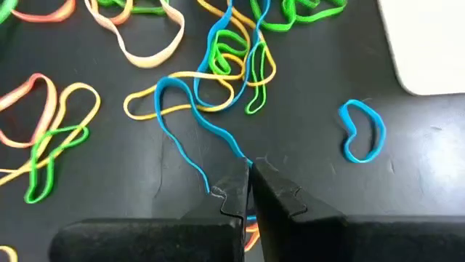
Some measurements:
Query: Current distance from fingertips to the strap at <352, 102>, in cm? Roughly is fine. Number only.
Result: 19
